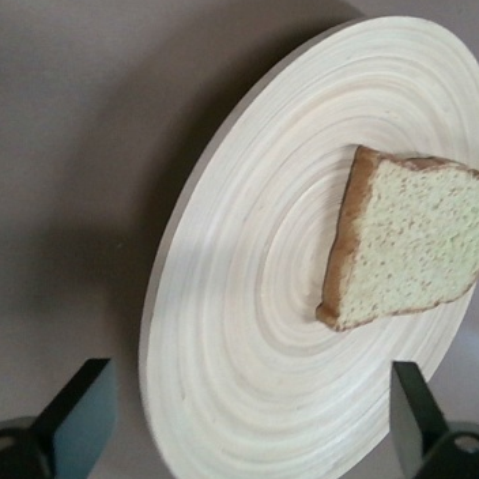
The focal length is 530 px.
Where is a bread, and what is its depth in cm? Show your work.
Location: (418, 219)
Opposite edges: (394, 313), (432, 158)
Size in the image = sqrt((432 - 394)^2 + (313 - 158)^2) = 160 px
Actual size ≈ 10.9 cm
Distance from the camera = focal length * actual size / size in the image = 530 * 10.9 / 160 = 36.1 cm
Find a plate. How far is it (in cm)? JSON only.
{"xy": [267, 402], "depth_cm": 31.8}
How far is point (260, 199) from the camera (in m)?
0.267
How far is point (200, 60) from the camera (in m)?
0.244
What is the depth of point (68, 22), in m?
0.197
